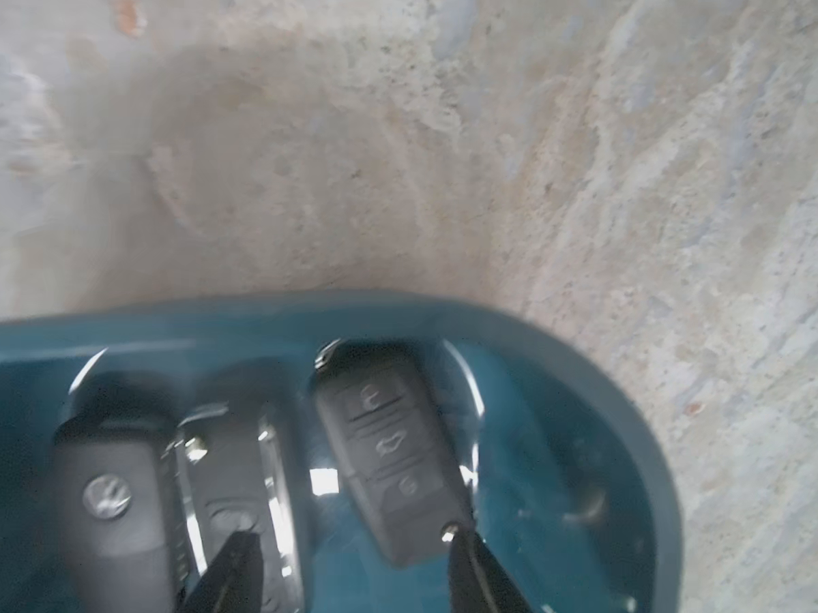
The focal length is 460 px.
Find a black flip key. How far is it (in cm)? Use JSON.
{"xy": [377, 410], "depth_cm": 13.0}
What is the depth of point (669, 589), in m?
0.085
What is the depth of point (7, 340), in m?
0.075
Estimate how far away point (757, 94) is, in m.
0.131
